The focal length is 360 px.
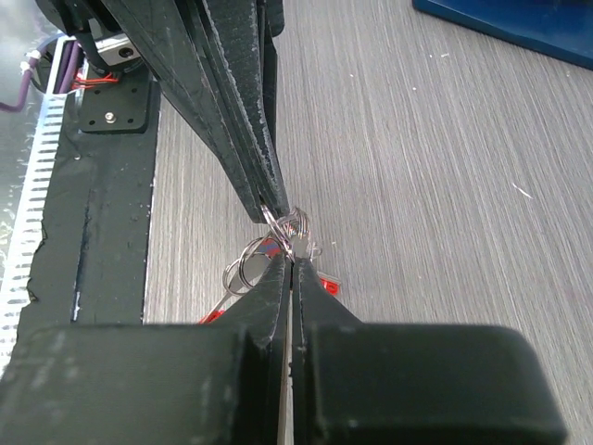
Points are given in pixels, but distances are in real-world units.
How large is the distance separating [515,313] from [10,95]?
56.1cm

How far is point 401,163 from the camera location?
37.5 cm

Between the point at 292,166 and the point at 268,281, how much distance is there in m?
0.270

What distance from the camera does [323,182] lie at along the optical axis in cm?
36.5

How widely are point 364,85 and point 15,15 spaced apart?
432 mm

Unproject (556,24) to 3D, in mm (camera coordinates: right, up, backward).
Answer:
(320, 244, -445)

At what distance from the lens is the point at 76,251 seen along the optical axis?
333 millimetres

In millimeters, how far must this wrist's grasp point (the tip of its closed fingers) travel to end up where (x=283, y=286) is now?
43

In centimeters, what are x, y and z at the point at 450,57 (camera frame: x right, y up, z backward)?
(18.1, 19.5, -42.7)

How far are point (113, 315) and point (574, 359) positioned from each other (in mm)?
400

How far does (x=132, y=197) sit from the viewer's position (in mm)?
355

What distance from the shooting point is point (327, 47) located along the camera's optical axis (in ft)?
1.408

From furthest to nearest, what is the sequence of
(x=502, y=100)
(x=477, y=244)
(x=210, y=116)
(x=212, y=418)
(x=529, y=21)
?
1. (x=529, y=21)
2. (x=502, y=100)
3. (x=477, y=244)
4. (x=210, y=116)
5. (x=212, y=418)

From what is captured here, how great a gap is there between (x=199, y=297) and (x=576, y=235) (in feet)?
1.194

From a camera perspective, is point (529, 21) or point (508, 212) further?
point (529, 21)

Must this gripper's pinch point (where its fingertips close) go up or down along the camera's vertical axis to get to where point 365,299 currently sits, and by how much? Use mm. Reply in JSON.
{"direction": "down", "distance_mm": 52}

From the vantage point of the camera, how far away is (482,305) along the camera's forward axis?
0.324 metres

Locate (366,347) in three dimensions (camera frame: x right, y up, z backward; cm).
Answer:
(0.6, -1.1, -3.3)

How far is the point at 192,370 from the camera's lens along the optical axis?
0.104ft

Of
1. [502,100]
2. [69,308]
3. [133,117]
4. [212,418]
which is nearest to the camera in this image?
[212,418]

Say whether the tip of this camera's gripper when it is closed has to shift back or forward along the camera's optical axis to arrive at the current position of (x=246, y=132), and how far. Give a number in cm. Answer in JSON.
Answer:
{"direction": "back", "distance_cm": 2.9}

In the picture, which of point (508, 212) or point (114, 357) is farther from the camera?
point (508, 212)

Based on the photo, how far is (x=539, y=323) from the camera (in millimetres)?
319

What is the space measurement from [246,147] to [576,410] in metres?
0.348

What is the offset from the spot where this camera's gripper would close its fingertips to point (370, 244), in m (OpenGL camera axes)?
(0.071, -0.003, -0.194)

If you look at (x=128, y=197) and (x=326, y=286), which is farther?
(x=128, y=197)

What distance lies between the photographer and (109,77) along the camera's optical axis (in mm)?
395
